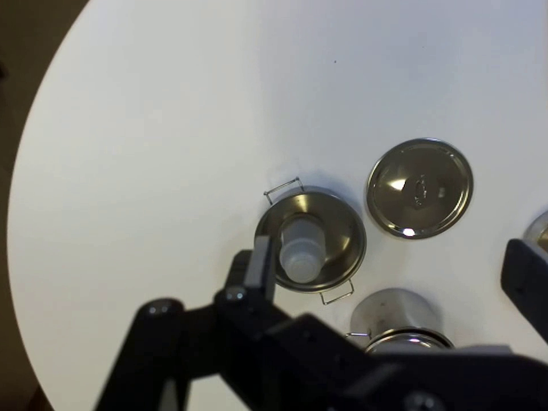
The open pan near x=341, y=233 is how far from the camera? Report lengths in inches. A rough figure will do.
15 in
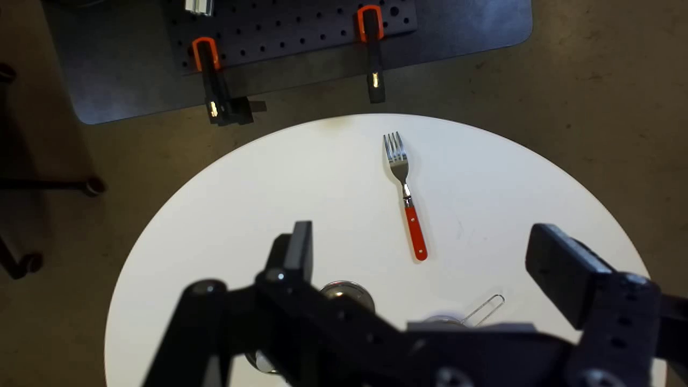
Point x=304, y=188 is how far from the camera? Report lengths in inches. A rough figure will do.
23 in
